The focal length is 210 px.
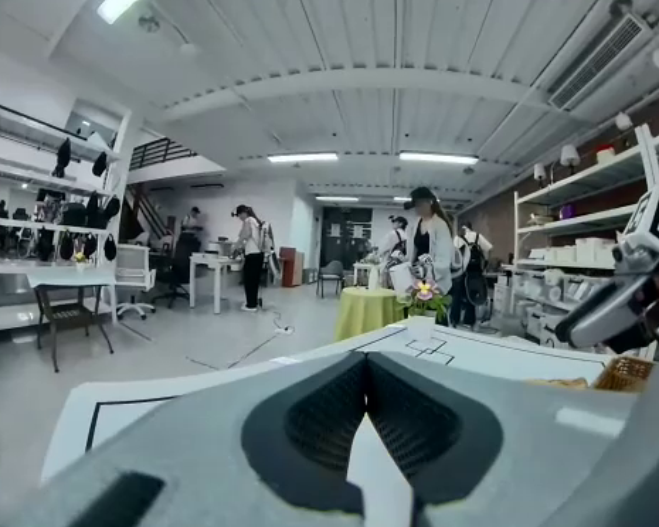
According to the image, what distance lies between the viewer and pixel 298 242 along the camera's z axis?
5.230m

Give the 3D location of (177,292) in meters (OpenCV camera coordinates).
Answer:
(-2.550, 0.511, 3.319)

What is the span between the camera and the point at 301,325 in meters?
2.853

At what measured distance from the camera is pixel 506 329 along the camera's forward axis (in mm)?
2178

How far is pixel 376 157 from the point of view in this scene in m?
3.798

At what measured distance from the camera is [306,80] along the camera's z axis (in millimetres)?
1889

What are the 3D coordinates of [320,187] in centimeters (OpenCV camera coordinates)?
(-24.0, -187.1, 512.3)

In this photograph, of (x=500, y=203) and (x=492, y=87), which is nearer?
(x=492, y=87)

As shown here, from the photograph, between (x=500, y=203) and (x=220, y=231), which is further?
(x=220, y=231)

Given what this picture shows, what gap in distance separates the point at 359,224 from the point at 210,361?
155.17 inches

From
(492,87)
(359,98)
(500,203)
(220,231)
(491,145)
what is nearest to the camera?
(492,87)

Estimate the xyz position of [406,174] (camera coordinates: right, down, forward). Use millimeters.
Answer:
(1698, -2015, 4379)

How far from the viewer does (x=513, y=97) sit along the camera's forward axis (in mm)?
1345

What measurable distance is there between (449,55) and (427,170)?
2.890 metres

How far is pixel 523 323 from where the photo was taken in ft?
6.372

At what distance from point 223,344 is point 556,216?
4052 mm

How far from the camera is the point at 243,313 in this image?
3.158 m

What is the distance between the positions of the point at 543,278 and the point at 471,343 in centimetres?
236.6

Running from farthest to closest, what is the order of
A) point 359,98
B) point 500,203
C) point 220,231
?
point 220,231 → point 500,203 → point 359,98

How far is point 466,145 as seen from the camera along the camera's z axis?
282.4 cm

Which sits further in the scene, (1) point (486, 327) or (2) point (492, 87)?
(1) point (486, 327)

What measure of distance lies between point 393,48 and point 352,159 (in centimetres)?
260.2

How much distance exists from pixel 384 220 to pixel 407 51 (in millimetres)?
3522
